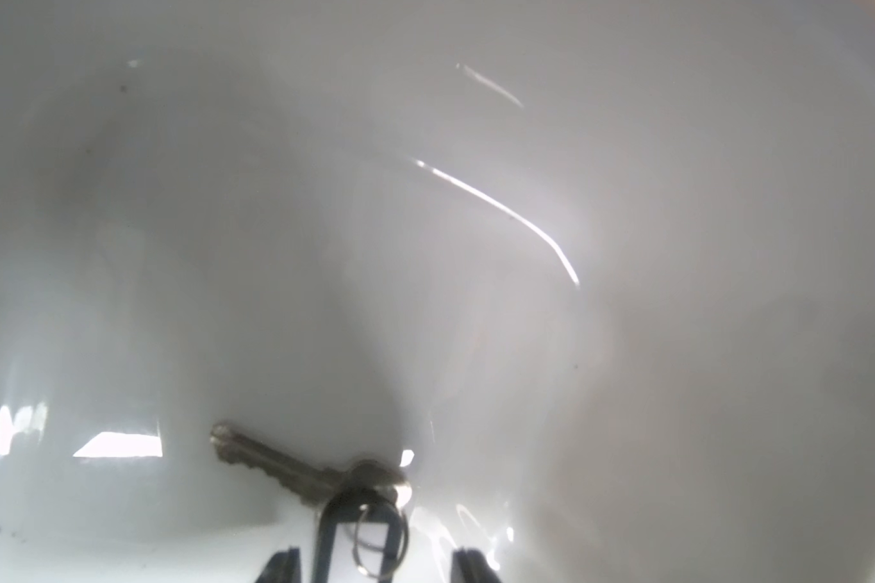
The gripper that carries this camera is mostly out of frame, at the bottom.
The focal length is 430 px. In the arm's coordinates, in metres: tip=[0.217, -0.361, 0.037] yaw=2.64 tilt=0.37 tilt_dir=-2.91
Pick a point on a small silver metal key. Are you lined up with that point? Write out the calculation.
Small silver metal key: pixel (315, 485)
Going straight down, the gripper lands at: (370, 516)
Offset right in the picture ≈ -0.013 m
Offset up in the picture ≈ 0.009 m
Picture right, in the arm's axes = (cos(yaw), sin(yaw)) = (cos(2.64), sin(2.64)) = (-0.877, 0.481)
Picture up, in the arm's axes = (-sin(yaw), cos(yaw)) = (-0.481, -0.877)
Move = offset right × picture right + offset up × picture up = -0.013 × (-0.877, 0.481) + 0.009 × (-0.481, -0.877) = (0.007, -0.014) m
Goal = tip + move = (0.217, -0.361) + (0.007, -0.014) = (0.224, -0.375) m
Length of the move = √(0.007² + (-0.014)²) = 0.016 m
Lined up (within 0.02 m)? 0.016 < 0.02, so yes
